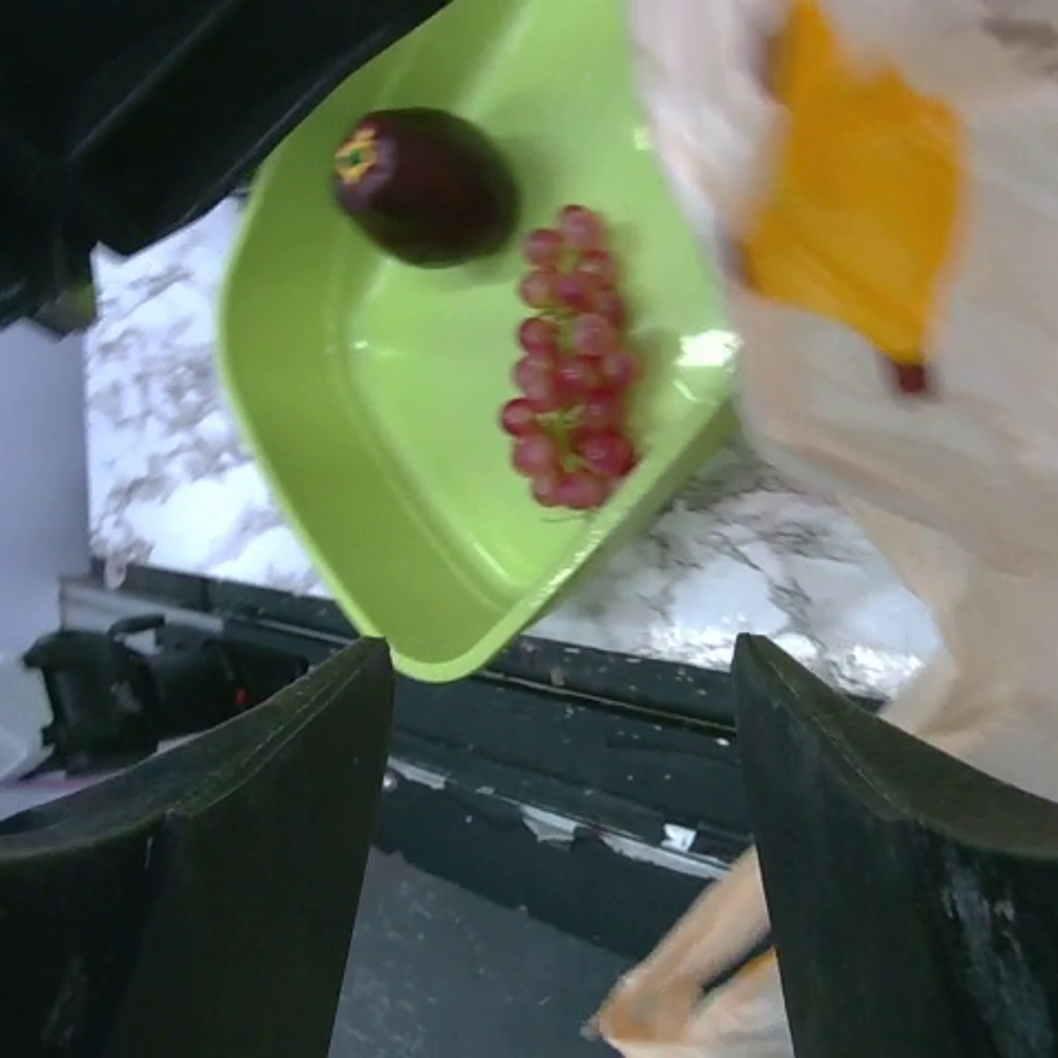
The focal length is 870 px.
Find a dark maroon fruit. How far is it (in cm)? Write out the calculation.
Pixel: (422, 184)
Opposite edges: (359, 120), (492, 253)
Span in the image = √((492 − 359)² + (253 − 120)²) = 188 px
True span ≈ 8.4 cm
Depth = focal length × true span ÷ span in the image = 870 × 8.4 ÷ 188 = 38.9 cm
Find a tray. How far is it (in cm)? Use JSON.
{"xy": [371, 441], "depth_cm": 50.2}
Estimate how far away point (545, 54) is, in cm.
42.2
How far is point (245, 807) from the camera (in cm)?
8.1
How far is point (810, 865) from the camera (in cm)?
8.9
